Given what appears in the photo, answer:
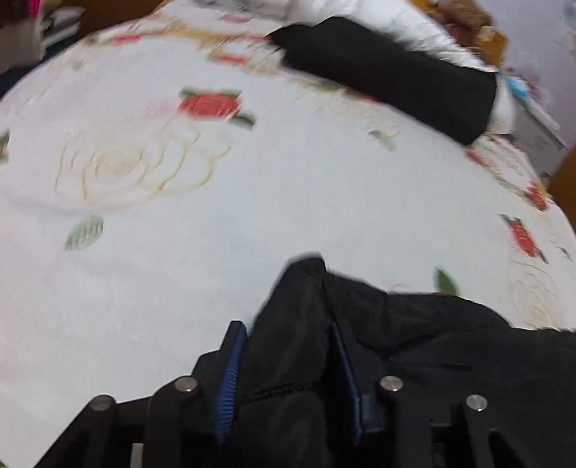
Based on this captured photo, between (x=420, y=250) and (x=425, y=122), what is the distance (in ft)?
1.379

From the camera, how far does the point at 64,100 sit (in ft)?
1.005

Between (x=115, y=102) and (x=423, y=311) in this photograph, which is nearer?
(x=423, y=311)

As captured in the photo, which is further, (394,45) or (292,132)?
(394,45)

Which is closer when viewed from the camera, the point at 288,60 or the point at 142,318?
the point at 142,318

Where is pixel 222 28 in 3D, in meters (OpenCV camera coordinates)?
(-0.187, -0.605, 0.680)

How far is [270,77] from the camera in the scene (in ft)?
1.578

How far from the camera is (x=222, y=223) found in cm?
23.9

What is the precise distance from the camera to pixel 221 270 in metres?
0.211

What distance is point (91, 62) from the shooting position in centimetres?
39.7

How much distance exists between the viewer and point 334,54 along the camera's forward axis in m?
0.511

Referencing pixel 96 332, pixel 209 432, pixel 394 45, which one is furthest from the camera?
pixel 394 45

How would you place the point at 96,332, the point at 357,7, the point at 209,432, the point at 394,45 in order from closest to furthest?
the point at 209,432 < the point at 96,332 < the point at 394,45 < the point at 357,7

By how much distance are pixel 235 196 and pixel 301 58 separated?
424 mm

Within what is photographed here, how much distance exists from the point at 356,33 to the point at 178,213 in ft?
1.963

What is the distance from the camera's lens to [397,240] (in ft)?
0.949

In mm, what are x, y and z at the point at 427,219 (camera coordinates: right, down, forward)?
(173, -20, 332)

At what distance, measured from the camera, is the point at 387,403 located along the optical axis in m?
0.068

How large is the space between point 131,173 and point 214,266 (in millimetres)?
133

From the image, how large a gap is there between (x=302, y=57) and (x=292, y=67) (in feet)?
0.110

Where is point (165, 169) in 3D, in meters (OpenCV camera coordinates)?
(-0.119, -0.064, 0.262)

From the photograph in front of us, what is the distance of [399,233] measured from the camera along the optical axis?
0.976 ft

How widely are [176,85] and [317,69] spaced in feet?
0.958
